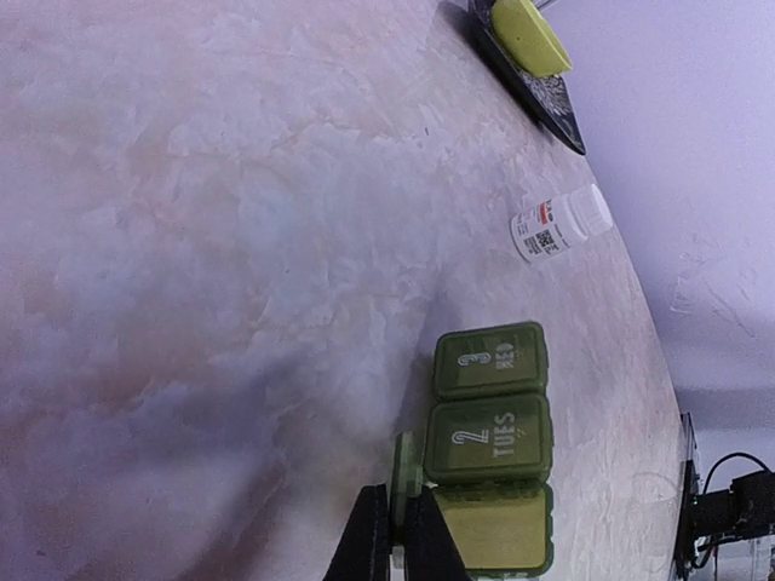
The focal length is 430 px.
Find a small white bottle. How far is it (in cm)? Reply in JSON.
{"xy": [561, 223], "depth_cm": 23.3}
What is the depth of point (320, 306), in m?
0.135
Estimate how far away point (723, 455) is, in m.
0.568
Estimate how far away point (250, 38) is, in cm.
15.1
